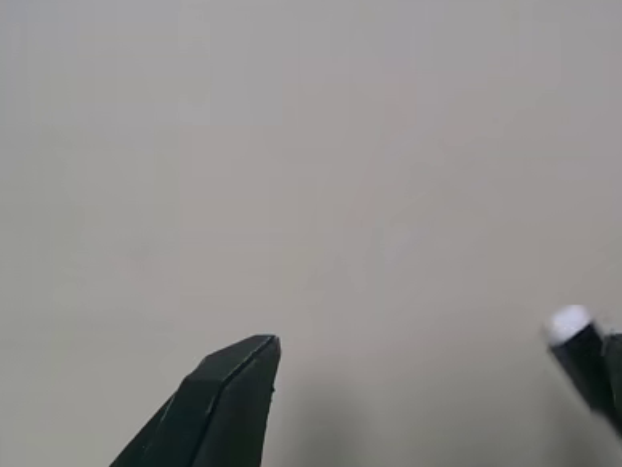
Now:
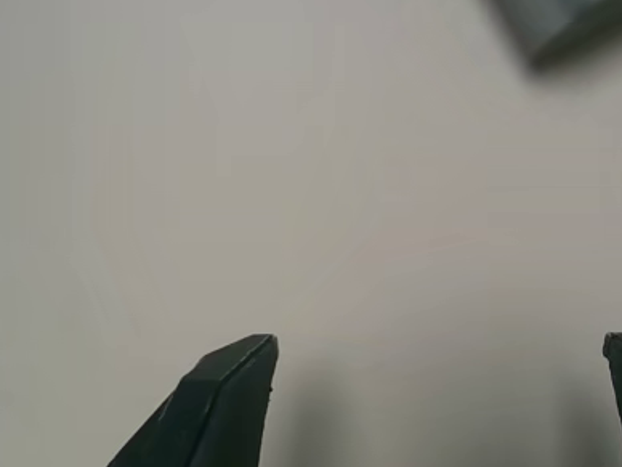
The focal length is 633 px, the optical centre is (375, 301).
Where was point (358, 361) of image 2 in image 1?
[374, 176]
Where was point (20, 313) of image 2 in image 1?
[55, 196]
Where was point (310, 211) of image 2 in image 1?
[295, 58]
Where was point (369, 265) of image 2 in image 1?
[360, 93]
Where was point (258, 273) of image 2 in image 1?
[264, 119]
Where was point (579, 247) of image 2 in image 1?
[537, 45]
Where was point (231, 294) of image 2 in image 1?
[245, 141]
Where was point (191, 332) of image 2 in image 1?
[218, 181]
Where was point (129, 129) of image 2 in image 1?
[113, 19]
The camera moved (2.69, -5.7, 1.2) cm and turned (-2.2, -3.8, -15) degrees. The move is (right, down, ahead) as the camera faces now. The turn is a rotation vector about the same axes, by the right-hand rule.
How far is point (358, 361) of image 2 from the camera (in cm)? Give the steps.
Match in image 1: (374, 176)
Lens distortion: small
Corrected for the turn = (374, 176) rotated by (2.2, 3.8, 15) degrees = (452, 160)
Disparity in y = 160 - 361 = -201 px
Pixels from centre = 160 - 301 = -141 px
Depth = (focal length × move down - pixels from centre × move ahead) / disparity = (633 × (-5.7) - (-141) × 1.2) / (-201) = (-3608.1 - (-169.2)) / (-201) = -3438.9 / (-201) = 17.1 cm
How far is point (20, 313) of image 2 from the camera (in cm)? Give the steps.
Match in image 1: (55, 196)
Lens distortion: small
Corrected for the turn = (55, 196) rotated by (2.2, 3.8, 15) degrees = (143, 102)
Disparity in y = 102 - 313 = -211 px
Pixels from centre = 102 - 301 = -199 px
Depth = (focal length × move down - pixels from centre × move ahead) / disparity = (633 × (-5.7) - (-199) × 1.2) / (-211) = (-3608.1 - (-238.8)) / (-211) = -3369.3 / (-211) = 16.0 cm
